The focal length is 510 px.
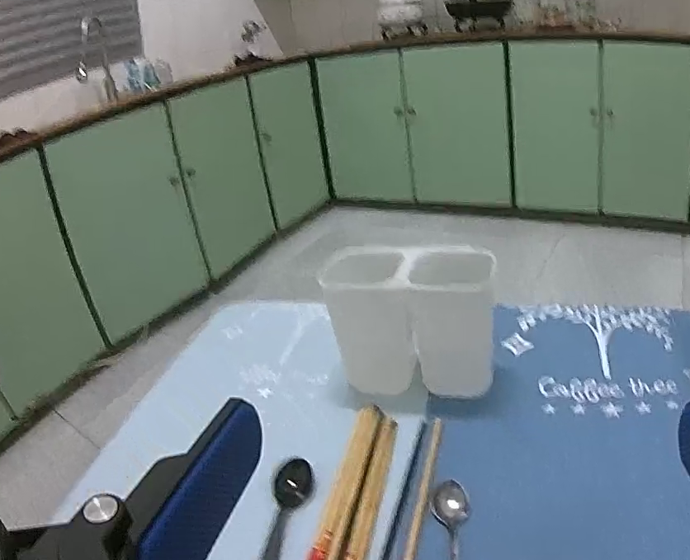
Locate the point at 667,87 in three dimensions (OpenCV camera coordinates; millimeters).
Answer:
(1099, -690, 1421)

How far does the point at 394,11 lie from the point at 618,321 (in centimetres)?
203.4

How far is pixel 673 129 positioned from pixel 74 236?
2.070 m

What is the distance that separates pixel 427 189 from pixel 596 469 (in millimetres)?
1960

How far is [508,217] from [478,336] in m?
1.765

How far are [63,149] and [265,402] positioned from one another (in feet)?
4.181

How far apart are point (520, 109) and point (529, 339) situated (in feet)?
5.079

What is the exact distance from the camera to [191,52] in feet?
7.434

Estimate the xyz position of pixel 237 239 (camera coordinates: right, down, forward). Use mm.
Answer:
(-438, -157, 2006)

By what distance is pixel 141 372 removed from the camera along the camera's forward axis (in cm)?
154.1

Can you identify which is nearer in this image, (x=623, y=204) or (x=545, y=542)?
(x=545, y=542)

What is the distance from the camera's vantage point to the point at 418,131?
2.100 m

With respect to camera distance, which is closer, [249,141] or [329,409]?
[329,409]

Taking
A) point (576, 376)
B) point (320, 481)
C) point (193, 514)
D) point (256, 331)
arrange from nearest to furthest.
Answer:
point (193, 514) < point (320, 481) < point (576, 376) < point (256, 331)

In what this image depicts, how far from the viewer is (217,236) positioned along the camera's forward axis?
1.910 metres

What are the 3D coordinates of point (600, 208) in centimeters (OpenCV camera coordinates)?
(99.3, -28.5, 179.4)

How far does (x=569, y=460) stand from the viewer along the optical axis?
1.178ft

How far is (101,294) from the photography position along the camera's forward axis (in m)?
1.548

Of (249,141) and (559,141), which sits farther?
(249,141)

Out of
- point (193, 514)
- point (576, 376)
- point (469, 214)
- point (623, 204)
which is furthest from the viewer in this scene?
point (469, 214)

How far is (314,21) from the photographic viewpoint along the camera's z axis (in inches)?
106.13

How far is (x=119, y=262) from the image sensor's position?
1584 millimetres

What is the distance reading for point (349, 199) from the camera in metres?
2.492
